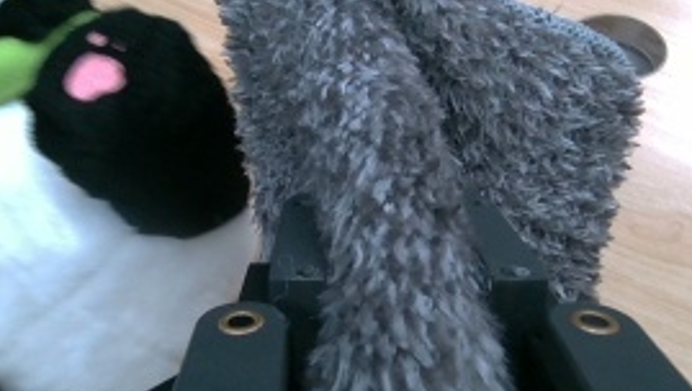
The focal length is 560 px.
Depth estimate for the spot at pixel 258,369, please. A rough figure will do. Say it as you would aloud. six centimetres
Need depth of the spot at pixel 466,63 from the camera. A rough figure will do. Say it as you would aloud. eleven centimetres
Where along the depth axis is the grey fuzzy cloth at 400,150, counting from the camera? A rough figure will do. Say it as you would aloud. eight centimetres
In the actual world, the spot at pixel 258,369 is how far from the grey fuzzy cloth at 400,150? A rough figure will do. Say it as you would aloud. four centimetres
What is the depth value of the spot at pixel 335,147? A rough figure will do. Say it as you would aloud. nine centimetres
Which is closer to the camera if you compare the spot at pixel 662,140 and the spot at pixel 592,60? the spot at pixel 592,60
